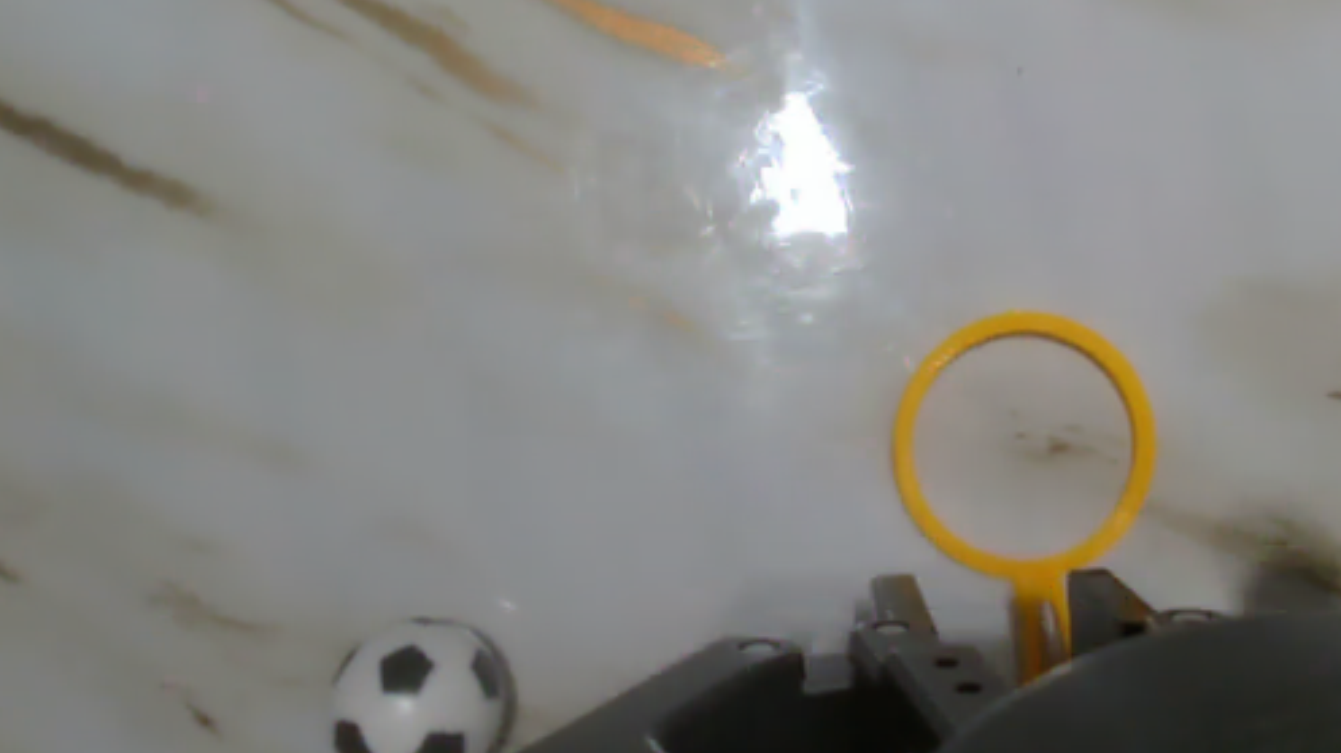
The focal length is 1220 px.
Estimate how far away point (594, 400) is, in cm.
27.9
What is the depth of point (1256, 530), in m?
0.280
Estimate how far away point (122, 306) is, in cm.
27.8
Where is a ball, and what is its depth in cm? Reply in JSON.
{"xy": [424, 694], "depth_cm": 24.3}
